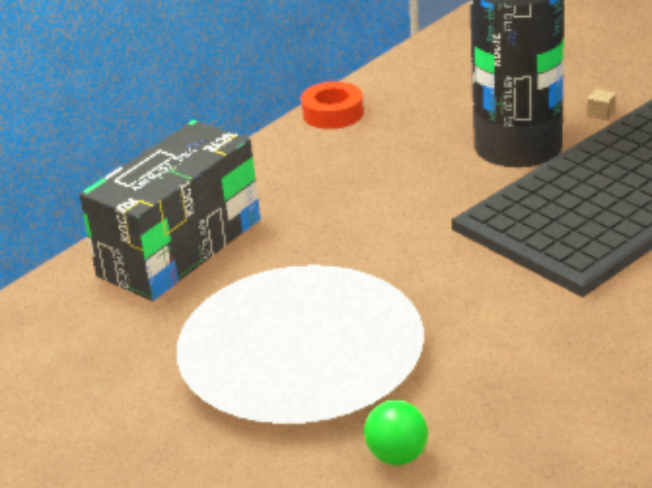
The plate located at (300, 345): less than 200 centimeters from camera? Reply YES or NO.
Answer: YES
What distance is there between the plate located at (300, 345) and point (296, 76)? I need it in centimeters. Use a full sentence.
Answer: From the plate located at (300, 345) to point (296, 76) it is 89.1 centimeters.
Would you say point (464, 53) sits under 200 centimeters away from the camera? Reply YES or NO.
Answer: YES
Give an estimate of the distance between point (230, 372) and point (577, 14). I need it in centimeters. Use a full sentence.
Answer: Point (577, 14) lies at a distance from point (230, 372) of about 63.0 centimeters.
Which of point (604, 98) and point (372, 306) is the camera farther from? Use a full sentence.
Answer: From the camera's viewpoint, the farther of point (604, 98) and point (372, 306) is point (604, 98).
What's the camera depth reading for point (577, 14)? I need it in centimeters. Use a full sentence.
Answer: Point (577, 14) has a depth from the camera of 135.9 centimeters.
Find the distance between point (296, 76) and the camera. I need it in centimeters. Use a full sentence.
Answer: From the look of it, point (296, 76) is 178.7 centimeters from the camera.
Along the viewing direction, how far away is point (230, 372)? I need it in centimeters. Use a full sentence.
Answer: The range from the camera to point (230, 372) is 92.6 centimeters.
